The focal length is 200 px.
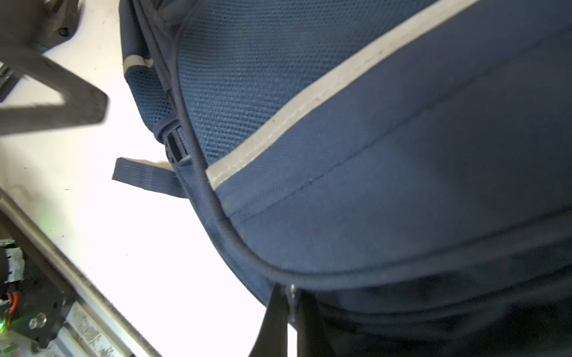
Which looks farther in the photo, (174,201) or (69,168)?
(69,168)

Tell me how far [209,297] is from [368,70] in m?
0.217

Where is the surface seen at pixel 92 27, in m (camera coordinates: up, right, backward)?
(0.185, -0.268, -0.269)

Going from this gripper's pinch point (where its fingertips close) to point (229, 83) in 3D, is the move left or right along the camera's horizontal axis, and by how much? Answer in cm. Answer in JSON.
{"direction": "left", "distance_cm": 2.7}

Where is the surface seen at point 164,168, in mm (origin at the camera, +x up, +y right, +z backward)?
(6, -137, -217)

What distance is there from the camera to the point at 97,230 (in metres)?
0.230

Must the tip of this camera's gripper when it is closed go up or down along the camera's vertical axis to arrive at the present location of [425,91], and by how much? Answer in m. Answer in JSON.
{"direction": "up", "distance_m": 0.074}

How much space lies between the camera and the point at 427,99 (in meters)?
0.061

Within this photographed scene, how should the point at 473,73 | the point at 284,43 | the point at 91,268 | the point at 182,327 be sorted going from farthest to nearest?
the point at 91,268, the point at 182,327, the point at 284,43, the point at 473,73

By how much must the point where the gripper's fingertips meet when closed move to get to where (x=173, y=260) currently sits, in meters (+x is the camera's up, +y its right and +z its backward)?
(-0.032, -0.119, -0.110)

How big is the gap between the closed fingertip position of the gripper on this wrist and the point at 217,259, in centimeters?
12.5

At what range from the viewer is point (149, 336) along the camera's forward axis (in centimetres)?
20.2

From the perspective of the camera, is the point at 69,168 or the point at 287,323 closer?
the point at 287,323

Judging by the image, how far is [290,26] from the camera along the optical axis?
85 mm

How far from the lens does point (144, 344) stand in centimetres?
20.1

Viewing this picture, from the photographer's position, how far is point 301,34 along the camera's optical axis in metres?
0.082

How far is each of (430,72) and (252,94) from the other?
63 millimetres

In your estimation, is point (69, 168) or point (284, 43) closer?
point (284, 43)

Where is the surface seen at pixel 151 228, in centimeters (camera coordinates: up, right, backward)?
(-5.5, -15.0, -21.4)

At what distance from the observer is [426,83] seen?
6.1cm

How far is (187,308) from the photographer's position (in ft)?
0.641

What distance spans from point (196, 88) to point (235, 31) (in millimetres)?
32

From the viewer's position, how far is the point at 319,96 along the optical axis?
7.2 centimetres

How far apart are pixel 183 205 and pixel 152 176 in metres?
0.046

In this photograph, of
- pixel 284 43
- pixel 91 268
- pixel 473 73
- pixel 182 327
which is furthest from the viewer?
pixel 91 268

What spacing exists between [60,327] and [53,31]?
13.49 inches

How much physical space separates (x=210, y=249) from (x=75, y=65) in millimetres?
301
